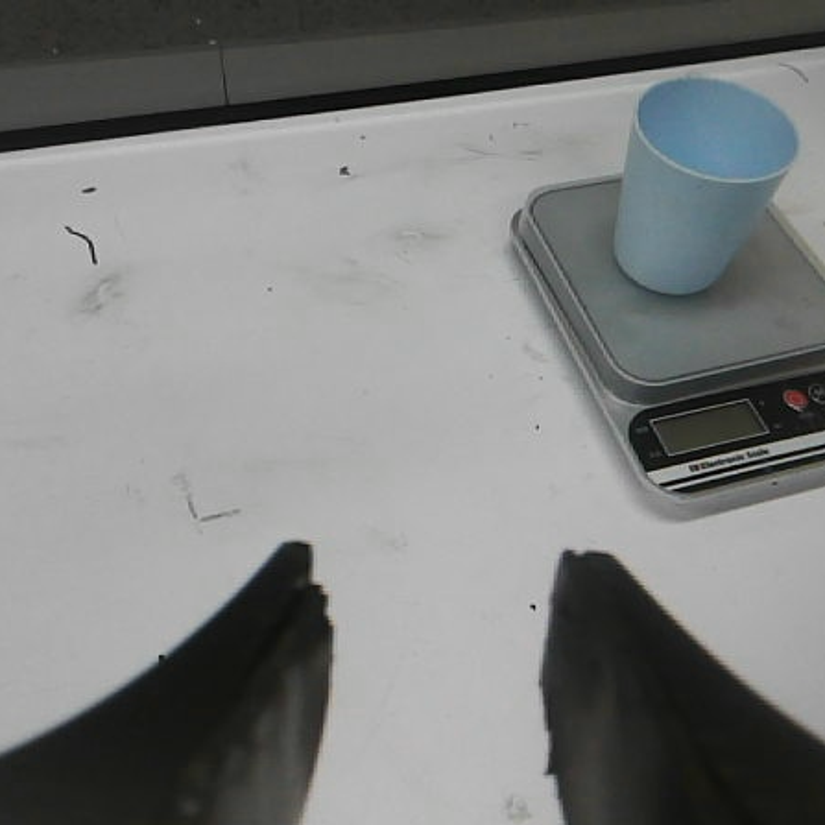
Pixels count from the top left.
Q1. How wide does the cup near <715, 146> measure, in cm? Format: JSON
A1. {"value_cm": 6.4}

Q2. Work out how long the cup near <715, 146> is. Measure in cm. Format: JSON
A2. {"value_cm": 10.1}

